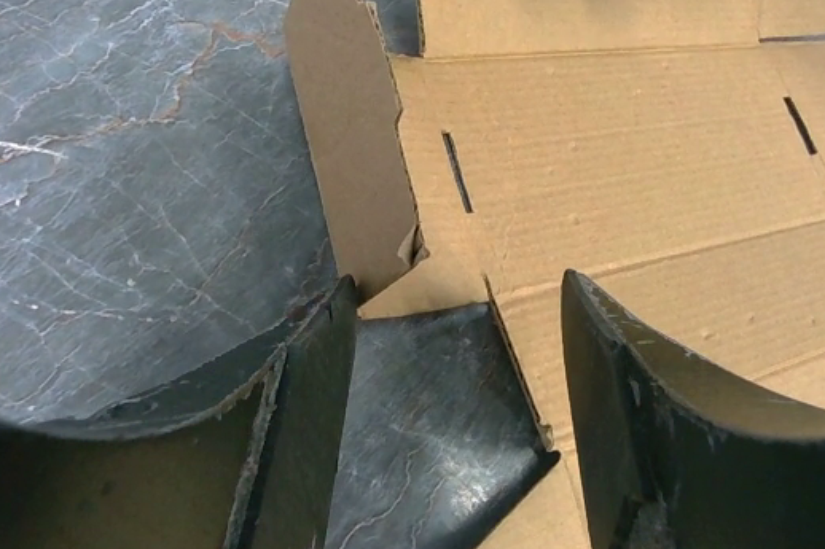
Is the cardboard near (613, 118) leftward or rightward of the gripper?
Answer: Hmm, right.
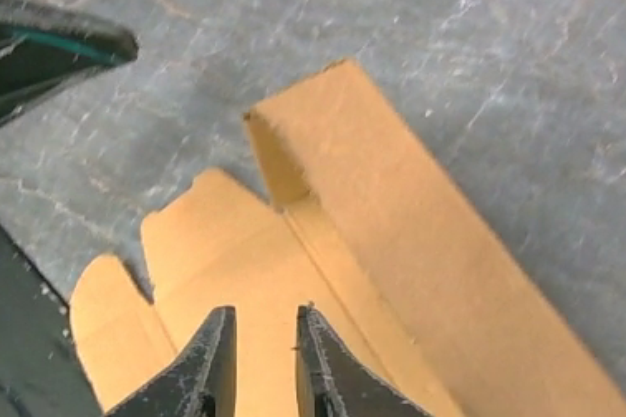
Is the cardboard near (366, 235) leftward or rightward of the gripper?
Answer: Hmm, right.
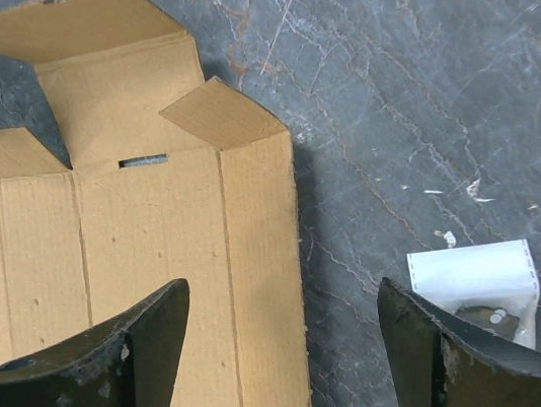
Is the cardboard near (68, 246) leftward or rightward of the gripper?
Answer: Hmm, left.
